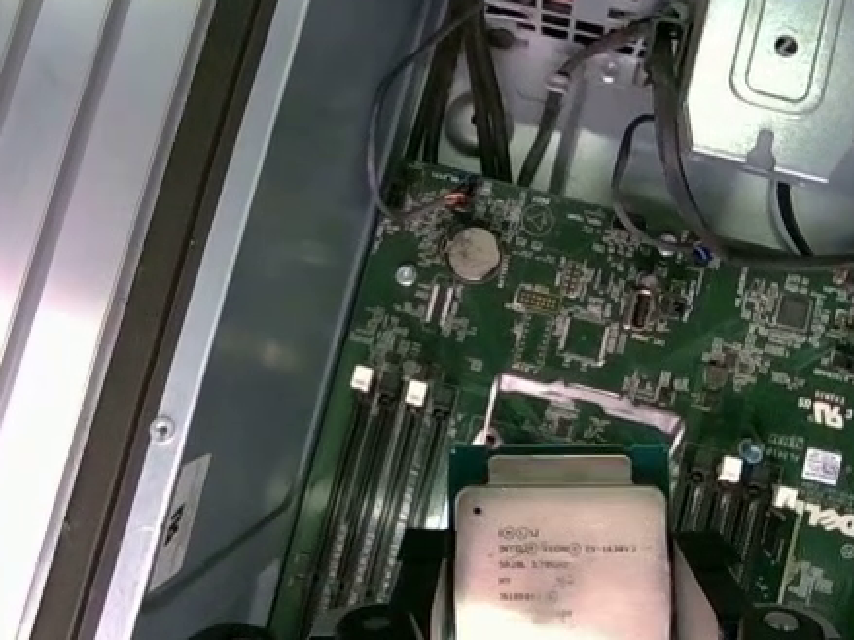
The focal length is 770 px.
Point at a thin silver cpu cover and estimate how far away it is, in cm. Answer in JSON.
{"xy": [561, 565], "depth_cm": 14.2}
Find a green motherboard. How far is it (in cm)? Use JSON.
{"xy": [819, 425], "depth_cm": 28.6}
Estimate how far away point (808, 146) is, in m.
0.215
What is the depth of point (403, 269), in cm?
29.7
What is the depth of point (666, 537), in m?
0.145
